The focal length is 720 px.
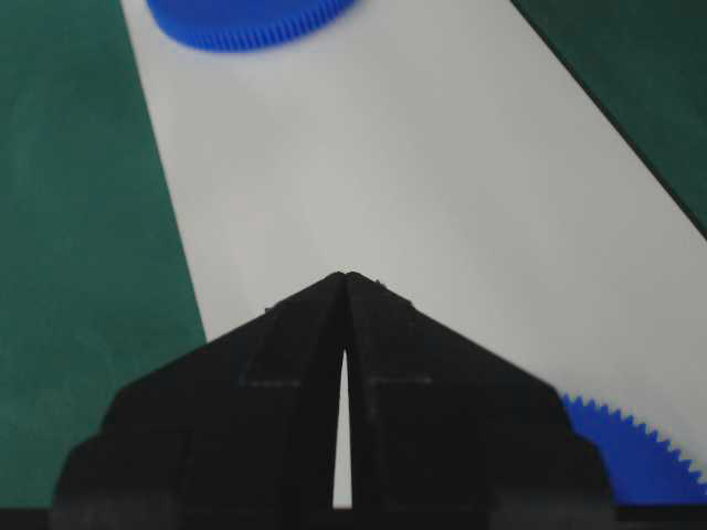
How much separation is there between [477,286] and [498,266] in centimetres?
1.4

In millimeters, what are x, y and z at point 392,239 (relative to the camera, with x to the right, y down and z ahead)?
(20, -17, 334)

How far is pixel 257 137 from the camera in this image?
1.266 ft

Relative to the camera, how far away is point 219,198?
36.9 centimetres

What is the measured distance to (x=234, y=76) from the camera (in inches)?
16.34

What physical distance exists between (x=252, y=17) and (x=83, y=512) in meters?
0.385

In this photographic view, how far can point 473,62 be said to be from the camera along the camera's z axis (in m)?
0.386

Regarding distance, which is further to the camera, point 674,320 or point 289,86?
point 289,86

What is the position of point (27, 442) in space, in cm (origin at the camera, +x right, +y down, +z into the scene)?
(-14.3, 7.4, 31.9)

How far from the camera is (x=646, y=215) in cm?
31.8

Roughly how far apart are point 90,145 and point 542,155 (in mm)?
255

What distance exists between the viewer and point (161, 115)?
41.2cm

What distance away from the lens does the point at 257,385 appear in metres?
0.093

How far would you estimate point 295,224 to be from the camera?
34.9cm

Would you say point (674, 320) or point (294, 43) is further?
point (294, 43)

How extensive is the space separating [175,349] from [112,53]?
229 millimetres
